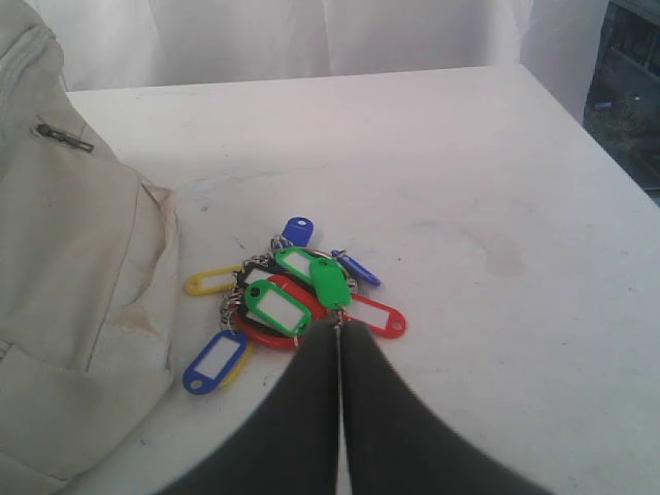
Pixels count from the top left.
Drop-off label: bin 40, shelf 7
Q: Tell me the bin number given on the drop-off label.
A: The bin number is 40.
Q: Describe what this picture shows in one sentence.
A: A pile of colourful plastic key tags with metal rings lies on a pale surface, with beige fabric on the left and a dark blurry shape at the bottom.
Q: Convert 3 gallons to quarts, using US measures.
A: 3 US gallons is 12 quarts.
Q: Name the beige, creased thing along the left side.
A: A piece of fabric, possibly a cloth bag.
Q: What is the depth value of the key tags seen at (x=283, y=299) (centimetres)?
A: 32.2 cm or so.
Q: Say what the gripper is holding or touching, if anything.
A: The gripper doesn't appear to be holding anything.
